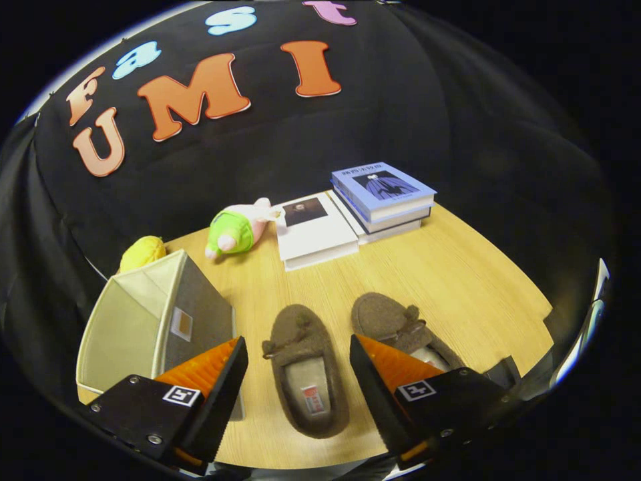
If you stretched a string from the yellow toy near (143, 252) straight to the wooden table near (463, 280), how long would it be?
Somewhere around 0.783 meters.
In this image, is the white book near (313, 231) over 0.3 meters away from the camera? Yes or no?
yes
is the green plush toy near (233, 231) further away than 1 meter from cam
Yes or no?
no
The wooden table near (463, 280) and the yellow toy near (143, 252): which one is nearer to the camera?
The wooden table is in front.
Give the range difference of the spot at pixel (309, 160) relative to the spot at pixel (265, 313).
The spot at pixel (309, 160) is farther by 0.368 meters.
Can you tell how far the spot at pixel (392, 197) is from the camera?
Roughly 0.407 meters from the viewpoint.
